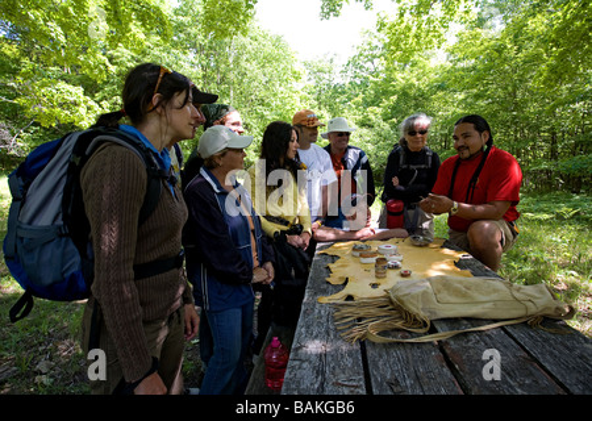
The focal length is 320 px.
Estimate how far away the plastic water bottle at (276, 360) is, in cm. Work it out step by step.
Edge pixels: (280, 340), (269, 388)
Real span ≈ 36.1 cm
Apparent span = √((280 - 269)² + (388 - 340)²) = 49 px
Distance = focal length · real span / apparent span = 320 · 36.1 / 49 = 235.8 cm
